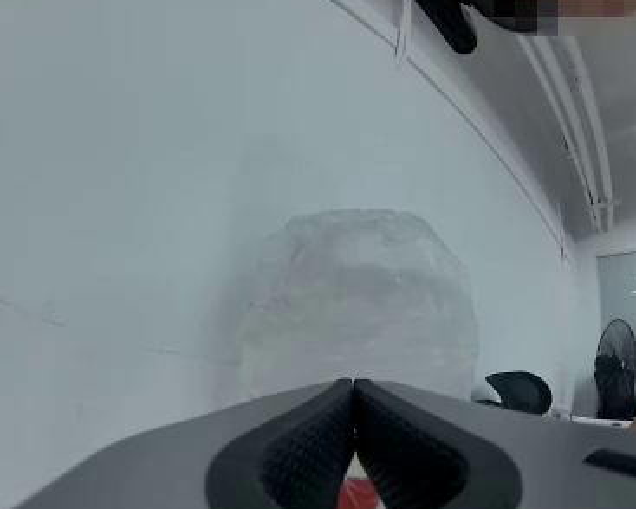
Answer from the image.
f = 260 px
Question: Could you work out the distance between point [250, 130] and the wrapped bottle @ [356, 307]? Report lengths in cm.
Answer: My estimate is 36 centimetres.

Question: Is the wrapped bottle @ [356, 307] at a shallower depth than point [250, 130]?
Answer: Yep.

Question: From this vantage point, how far off is point [343, 348]? Report lengths in cm.
Answer: 18 centimetres from the camera.

Question: Work out how far point [324, 104] is from point [343, 348]. Report lengths in cm.
Answer: Roughly 50 centimetres.

Question: What distance separates point [139, 180] from the camera? Report lengths in cm.
Answer: Estimated at 31 centimetres.

Question: Is point [536, 350] more remote from the camera than point [525, 142]?
Answer: Nope.

Question: How much farther from the viewer is point [510, 206] than point [324, 104]? Report lengths in cm.
Answer: About 55 centimetres.

